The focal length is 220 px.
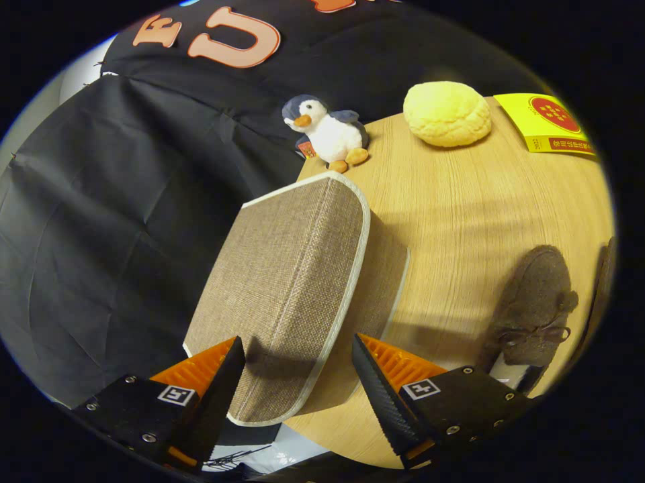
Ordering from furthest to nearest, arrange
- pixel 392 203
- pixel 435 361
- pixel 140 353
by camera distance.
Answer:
1. pixel 140 353
2. pixel 392 203
3. pixel 435 361

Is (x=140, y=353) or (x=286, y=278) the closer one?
(x=286, y=278)

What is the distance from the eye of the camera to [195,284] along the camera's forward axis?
641mm

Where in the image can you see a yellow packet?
(548, 123)

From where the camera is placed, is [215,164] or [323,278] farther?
[215,164]

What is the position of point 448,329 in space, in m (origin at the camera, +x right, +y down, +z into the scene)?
(0.153, 0.115, 0.210)

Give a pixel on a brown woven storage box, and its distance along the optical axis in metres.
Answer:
(289,281), 0.145 metres

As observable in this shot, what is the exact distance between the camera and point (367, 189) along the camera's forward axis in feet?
1.384

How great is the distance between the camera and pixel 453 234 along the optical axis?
26.2 cm

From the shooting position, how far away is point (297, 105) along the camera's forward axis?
35.8cm

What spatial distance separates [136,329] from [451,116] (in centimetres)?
99.7

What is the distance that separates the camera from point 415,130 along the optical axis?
0.994 feet

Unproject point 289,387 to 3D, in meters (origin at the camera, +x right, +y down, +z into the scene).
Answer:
(-0.020, 0.119, 0.123)

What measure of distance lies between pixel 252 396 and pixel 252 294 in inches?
3.77

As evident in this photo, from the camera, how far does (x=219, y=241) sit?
0.721 metres

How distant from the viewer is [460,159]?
285 mm

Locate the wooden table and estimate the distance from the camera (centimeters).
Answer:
[465,201], 26.3 centimeters

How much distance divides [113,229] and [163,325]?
40.4 centimetres

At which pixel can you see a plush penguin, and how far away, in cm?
(327,131), 40.4 cm

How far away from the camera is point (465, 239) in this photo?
0.806ft

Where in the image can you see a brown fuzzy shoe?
(534,304)

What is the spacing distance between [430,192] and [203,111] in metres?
0.809

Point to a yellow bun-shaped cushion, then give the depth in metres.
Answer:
[447,115], 0.232 metres
